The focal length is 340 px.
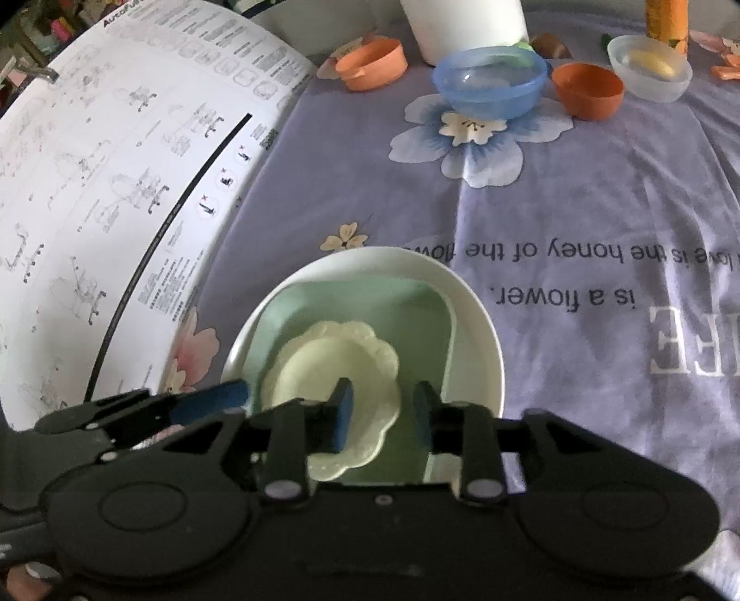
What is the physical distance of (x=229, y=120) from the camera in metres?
0.411

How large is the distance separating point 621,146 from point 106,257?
53.3 cm

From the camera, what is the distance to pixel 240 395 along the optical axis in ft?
0.652

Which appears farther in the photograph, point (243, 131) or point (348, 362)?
point (243, 131)

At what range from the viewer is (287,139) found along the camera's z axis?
0.387m

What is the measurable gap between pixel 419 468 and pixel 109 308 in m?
0.370

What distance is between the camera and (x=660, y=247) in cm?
16.2

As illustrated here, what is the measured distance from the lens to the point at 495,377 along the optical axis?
0.506ft

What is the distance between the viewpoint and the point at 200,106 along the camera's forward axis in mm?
387

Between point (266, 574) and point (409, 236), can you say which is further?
point (409, 236)

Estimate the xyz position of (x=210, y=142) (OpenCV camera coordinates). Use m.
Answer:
(-0.237, -0.222, 0.392)

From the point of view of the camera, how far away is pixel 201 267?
36.6 cm

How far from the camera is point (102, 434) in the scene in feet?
0.374

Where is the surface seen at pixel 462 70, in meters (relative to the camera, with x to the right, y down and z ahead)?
(0.078, -0.228, 0.272)

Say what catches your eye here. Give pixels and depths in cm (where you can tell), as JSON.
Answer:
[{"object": "white round plate", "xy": [481, 333], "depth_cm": 16.8}, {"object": "large printed sheet", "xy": [92, 185]}, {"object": "small orange bowl", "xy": [587, 90], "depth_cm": 22.4}, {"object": "blue bowl", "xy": [490, 83]}, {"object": "pale green square plate", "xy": [366, 304], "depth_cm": 21.7}, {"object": "cream scalloped plate", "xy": [323, 361], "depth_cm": 21.0}]

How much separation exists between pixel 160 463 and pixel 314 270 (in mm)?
192

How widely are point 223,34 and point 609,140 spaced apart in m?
0.619
